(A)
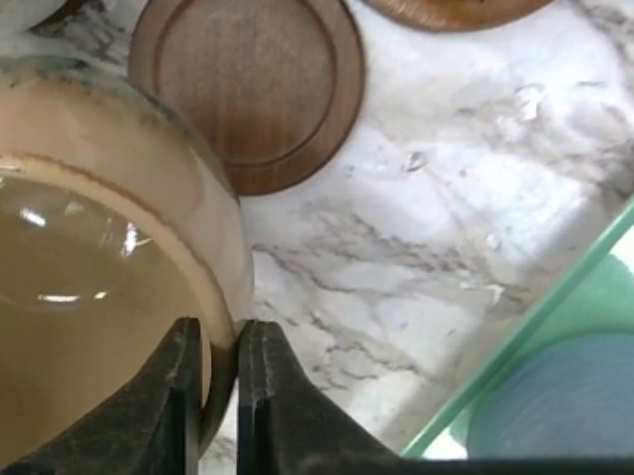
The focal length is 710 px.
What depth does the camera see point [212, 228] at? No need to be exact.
139 millimetres
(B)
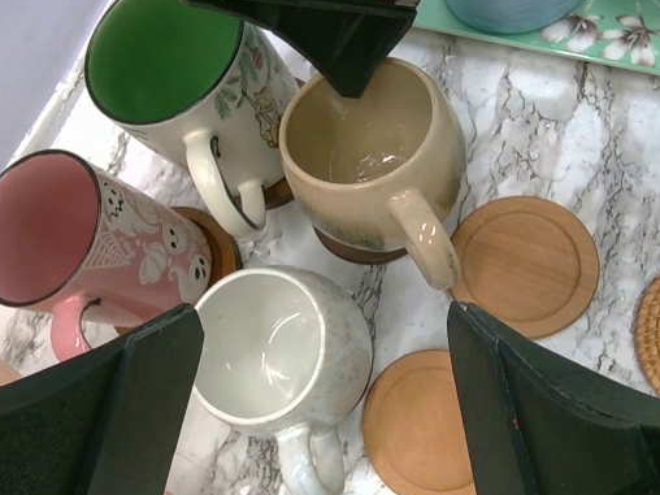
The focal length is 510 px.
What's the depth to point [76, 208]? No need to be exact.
306 millimetres
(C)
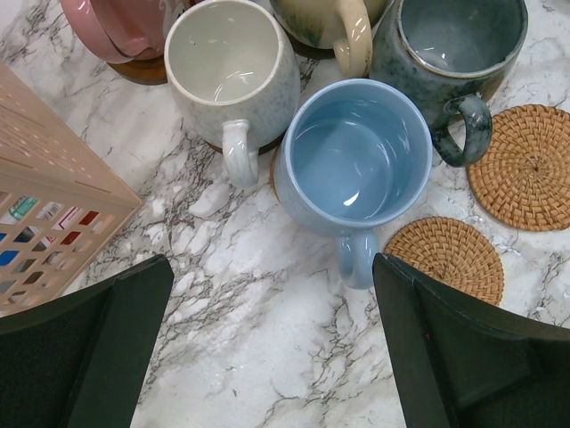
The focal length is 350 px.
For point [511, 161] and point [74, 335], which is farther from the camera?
point [511, 161]
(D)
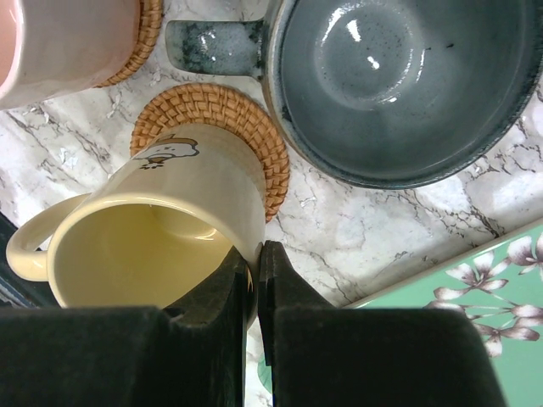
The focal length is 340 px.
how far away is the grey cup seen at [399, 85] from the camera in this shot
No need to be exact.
173 millimetres
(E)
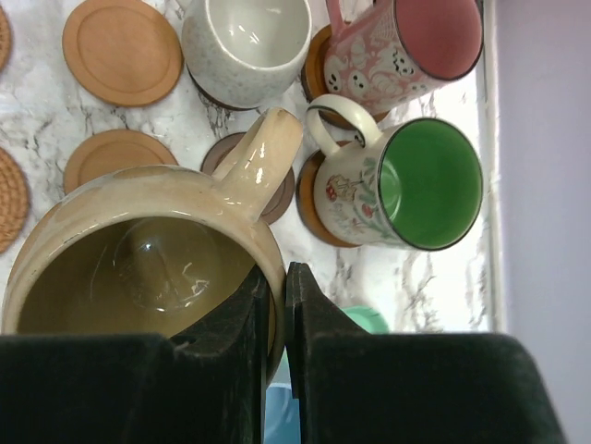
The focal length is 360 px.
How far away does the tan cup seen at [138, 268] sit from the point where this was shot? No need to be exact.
167 millimetres
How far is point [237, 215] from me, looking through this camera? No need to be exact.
120 millimetres
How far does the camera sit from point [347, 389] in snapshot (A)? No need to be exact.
290 millimetres
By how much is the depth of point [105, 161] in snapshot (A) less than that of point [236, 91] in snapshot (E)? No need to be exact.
150 millimetres
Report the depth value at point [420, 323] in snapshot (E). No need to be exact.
423 millimetres
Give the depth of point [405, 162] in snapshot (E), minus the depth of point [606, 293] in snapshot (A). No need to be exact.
82 millimetres
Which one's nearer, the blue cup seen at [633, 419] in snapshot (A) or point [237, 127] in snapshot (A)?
the blue cup seen at [633, 419] in snapshot (A)
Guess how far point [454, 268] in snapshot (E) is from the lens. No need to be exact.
442 millimetres
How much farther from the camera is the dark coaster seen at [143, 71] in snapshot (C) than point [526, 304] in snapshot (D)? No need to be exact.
84 millimetres
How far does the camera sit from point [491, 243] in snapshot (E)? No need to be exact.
467 millimetres
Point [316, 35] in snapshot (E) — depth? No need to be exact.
358 millimetres
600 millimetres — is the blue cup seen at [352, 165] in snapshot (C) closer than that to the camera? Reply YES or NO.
YES
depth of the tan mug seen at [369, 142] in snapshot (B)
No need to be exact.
310 millimetres
